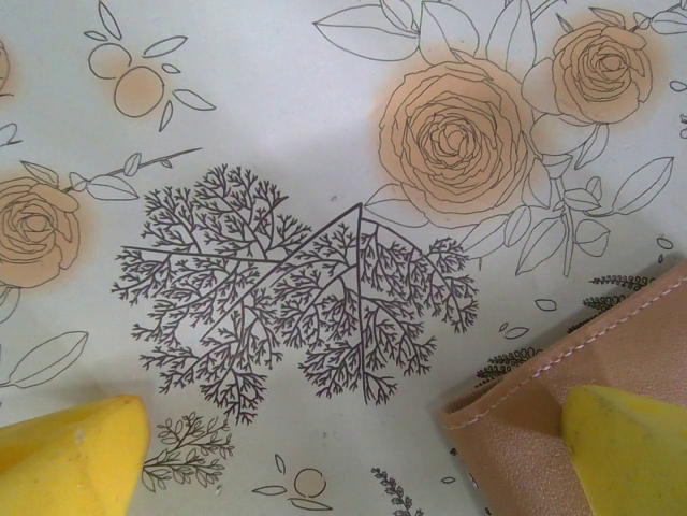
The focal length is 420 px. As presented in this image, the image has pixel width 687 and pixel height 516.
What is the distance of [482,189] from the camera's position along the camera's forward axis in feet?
0.338

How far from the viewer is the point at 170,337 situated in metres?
0.099

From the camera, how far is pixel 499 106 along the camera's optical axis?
10.4cm

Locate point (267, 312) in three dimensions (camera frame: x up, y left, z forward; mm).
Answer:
(-13, 19, 100)

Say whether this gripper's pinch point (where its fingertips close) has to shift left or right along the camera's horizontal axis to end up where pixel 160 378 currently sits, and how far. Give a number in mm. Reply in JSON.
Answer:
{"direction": "left", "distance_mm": 46}

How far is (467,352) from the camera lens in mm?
102

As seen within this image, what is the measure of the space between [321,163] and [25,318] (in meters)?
0.079

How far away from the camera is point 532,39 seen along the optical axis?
104 millimetres

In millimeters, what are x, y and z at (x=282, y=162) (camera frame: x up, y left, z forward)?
(23, 16, 101)

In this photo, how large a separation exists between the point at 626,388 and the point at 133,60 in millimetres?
138

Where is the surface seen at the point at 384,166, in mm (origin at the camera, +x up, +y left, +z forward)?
(23, -9, 102)

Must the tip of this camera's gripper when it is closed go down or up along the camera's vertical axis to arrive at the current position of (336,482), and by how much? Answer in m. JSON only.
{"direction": "down", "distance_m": 0.019}

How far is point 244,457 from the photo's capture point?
3.90 inches

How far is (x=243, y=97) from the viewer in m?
0.101

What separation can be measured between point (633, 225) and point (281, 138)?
0.091 metres

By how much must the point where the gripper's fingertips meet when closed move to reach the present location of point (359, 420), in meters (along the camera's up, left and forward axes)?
(-0.005, -0.001, 0.007)

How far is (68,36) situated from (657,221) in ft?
0.498

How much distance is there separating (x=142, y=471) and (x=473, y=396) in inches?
3.20

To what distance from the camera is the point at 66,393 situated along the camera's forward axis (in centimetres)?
9.7

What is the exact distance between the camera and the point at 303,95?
101 mm

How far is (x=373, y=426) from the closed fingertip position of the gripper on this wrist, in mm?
10

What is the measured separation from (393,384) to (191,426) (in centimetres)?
4.9
